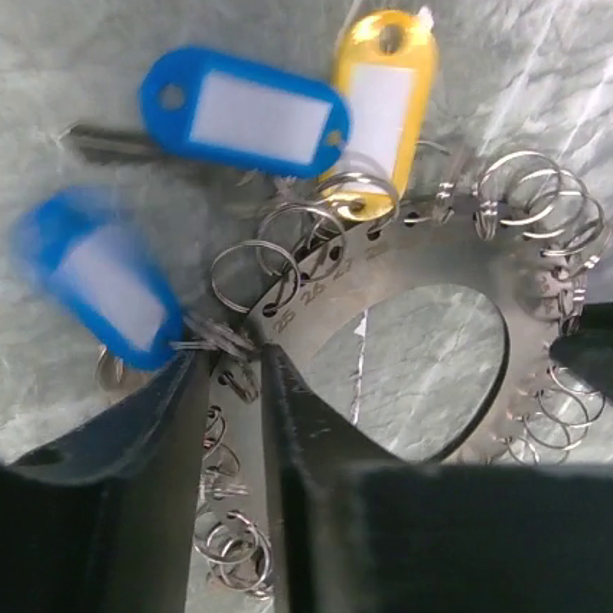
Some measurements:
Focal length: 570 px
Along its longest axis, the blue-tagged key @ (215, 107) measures 5 cm.
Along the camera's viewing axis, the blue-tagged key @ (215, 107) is 11 cm out.
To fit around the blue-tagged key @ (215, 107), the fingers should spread 2 cm.
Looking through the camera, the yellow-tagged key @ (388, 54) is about 13 cm away.
